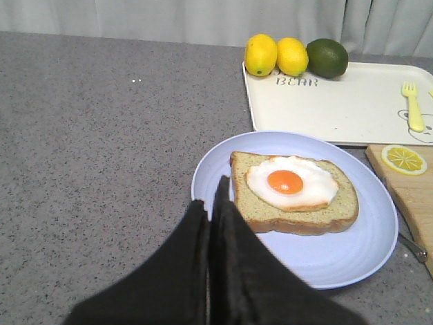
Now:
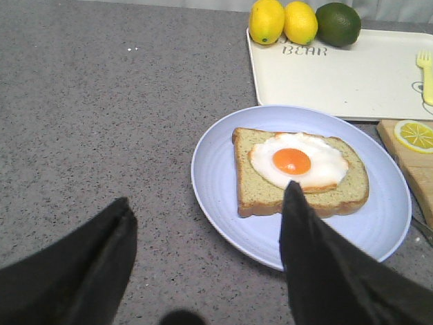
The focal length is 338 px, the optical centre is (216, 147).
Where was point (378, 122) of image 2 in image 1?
[367, 147]
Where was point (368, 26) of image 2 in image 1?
[356, 59]
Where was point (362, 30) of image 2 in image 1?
[349, 63]
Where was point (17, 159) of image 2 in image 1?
[28, 181]
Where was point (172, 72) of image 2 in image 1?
[173, 101]
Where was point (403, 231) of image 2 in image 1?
[390, 248]
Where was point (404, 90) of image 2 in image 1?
[390, 117]
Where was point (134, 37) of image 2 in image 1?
[137, 70]
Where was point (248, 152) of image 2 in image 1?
[244, 174]
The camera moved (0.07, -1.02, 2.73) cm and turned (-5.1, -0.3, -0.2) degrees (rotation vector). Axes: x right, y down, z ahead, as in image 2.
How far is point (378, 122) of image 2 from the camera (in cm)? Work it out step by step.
In image 1: (367, 147)
Lens distortion: small
Corrected for the turn = (367, 147) rotated by (5.1, 0.3, 0.2) degrees = (370, 117)
Shift in x = 370 - 378 = -8 px, too small to triangulate
Depth ~ 47.3 cm
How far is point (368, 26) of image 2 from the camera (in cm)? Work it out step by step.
In image 1: (356, 59)
Lens distortion: small
Corrected for the turn = (356, 59) rotated by (5.1, 0.3, 0.2) degrees = (362, 26)
Shift in x = 362 - 368 = -6 px, too small to triangulate
Depth ~ 70.3 cm
